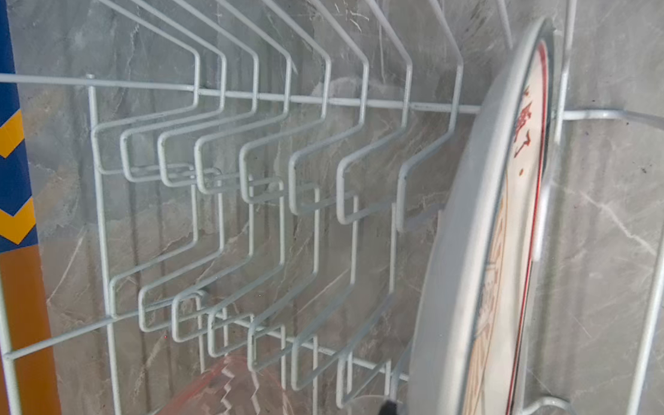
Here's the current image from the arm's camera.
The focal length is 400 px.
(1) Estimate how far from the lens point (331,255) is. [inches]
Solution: It's about 11.0 in away.
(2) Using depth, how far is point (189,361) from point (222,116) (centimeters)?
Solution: Best guess: 20.2 cm.
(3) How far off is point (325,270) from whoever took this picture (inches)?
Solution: Point (325,270) sits about 11.2 in away.
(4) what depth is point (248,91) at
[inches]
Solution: I'd say 11.4 in.
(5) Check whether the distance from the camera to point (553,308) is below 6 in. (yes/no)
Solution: No
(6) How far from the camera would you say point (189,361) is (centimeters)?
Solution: Looks like 38.0 cm.
